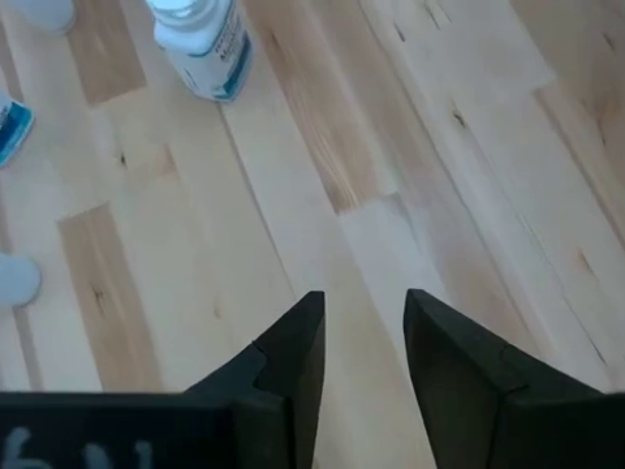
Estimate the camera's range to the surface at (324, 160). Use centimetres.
That's 28.1 centimetres.
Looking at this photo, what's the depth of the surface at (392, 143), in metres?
Estimated at 0.279 metres.
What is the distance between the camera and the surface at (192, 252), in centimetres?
The surface at (192, 252) sits about 27.6 centimetres away.
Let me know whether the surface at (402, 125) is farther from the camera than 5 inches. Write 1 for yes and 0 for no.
1
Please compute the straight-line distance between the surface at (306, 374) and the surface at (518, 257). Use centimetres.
They're about 22.5 centimetres apart.
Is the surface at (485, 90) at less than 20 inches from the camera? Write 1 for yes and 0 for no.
1
